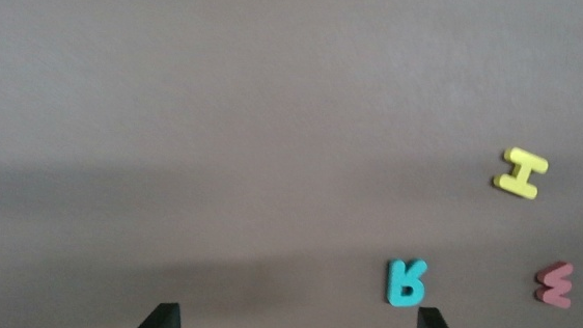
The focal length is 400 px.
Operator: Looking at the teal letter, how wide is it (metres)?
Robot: ~0.024 meters
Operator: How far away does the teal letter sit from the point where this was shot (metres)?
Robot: ~0.290 meters
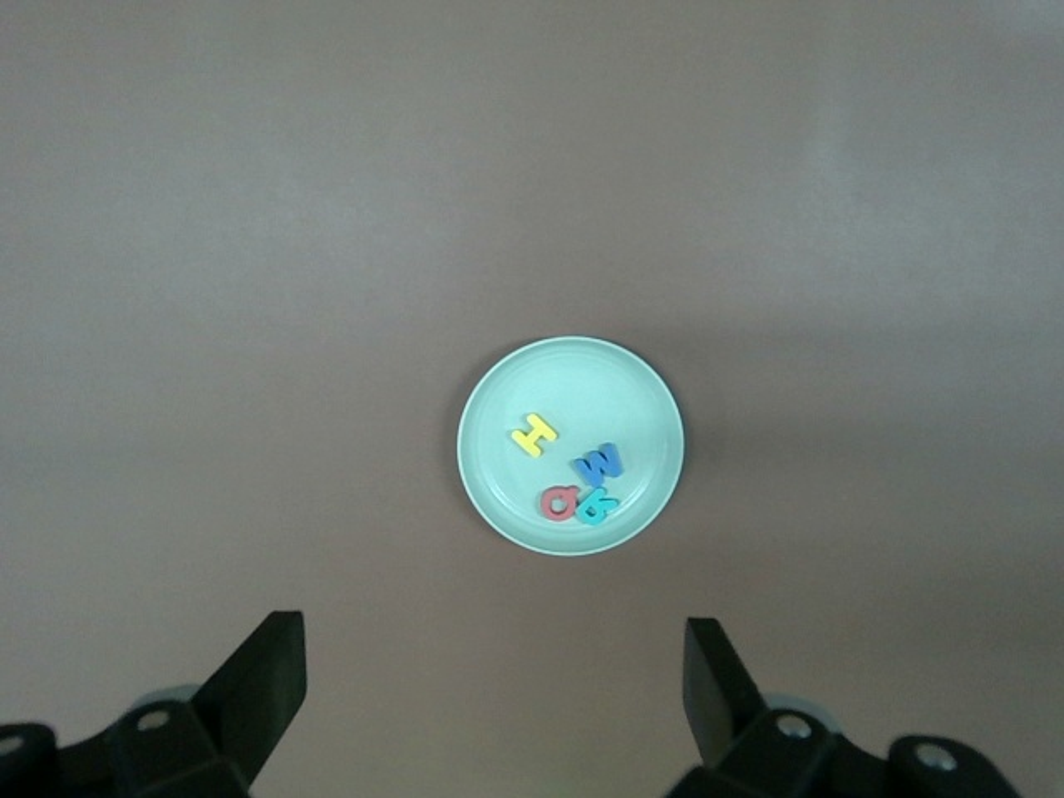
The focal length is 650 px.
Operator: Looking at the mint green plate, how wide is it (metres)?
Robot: ~0.200 meters
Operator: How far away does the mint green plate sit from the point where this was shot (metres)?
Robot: ~0.588 meters
